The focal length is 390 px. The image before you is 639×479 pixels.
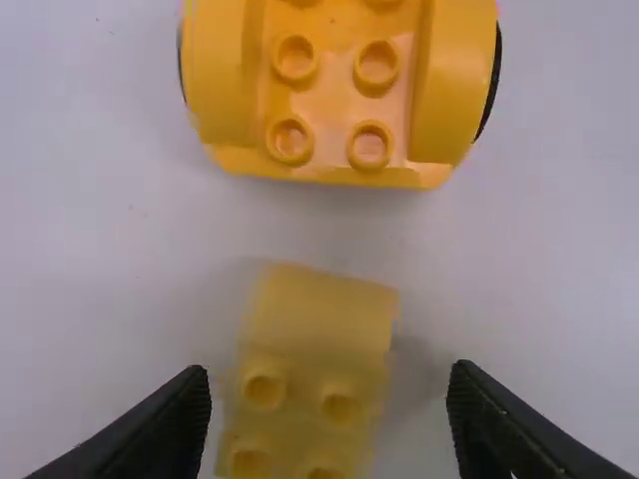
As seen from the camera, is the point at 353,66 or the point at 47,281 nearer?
the point at 353,66

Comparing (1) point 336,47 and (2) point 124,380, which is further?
(2) point 124,380

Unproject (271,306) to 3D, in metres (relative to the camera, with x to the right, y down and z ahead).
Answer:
(-0.013, 0.014, 0.088)

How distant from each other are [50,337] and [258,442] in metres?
0.07

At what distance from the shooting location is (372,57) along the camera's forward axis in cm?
7.6

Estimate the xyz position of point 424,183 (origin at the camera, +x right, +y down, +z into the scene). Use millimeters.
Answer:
(20, -13, 83)

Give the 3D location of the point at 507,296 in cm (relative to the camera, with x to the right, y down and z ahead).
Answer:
(4.7, 1.4, 10.1)

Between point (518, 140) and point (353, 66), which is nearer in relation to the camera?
point (353, 66)

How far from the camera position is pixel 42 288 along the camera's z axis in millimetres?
107

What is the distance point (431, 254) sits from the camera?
10.1 centimetres

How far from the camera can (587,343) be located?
101 millimetres

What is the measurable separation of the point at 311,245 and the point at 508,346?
5.8 centimetres

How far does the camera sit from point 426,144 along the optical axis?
0.08 meters

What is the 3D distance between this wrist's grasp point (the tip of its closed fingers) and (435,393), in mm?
30

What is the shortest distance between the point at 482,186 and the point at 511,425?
58mm

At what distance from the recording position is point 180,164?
10.3cm

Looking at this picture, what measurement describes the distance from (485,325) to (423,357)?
0.02 m

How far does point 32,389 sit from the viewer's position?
10.9 centimetres

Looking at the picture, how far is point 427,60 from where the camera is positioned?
0.07 meters

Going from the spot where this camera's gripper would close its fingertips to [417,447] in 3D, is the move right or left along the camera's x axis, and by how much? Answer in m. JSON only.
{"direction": "right", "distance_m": 0.024}

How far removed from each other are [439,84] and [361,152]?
1.9 cm

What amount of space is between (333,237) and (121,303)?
0.06 metres

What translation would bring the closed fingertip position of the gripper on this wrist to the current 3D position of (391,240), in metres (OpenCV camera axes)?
(0.016, -0.035, 0.007)

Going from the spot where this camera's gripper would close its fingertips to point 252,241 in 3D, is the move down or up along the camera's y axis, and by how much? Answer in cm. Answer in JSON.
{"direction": "up", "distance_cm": 3.5}

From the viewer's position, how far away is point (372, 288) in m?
0.10
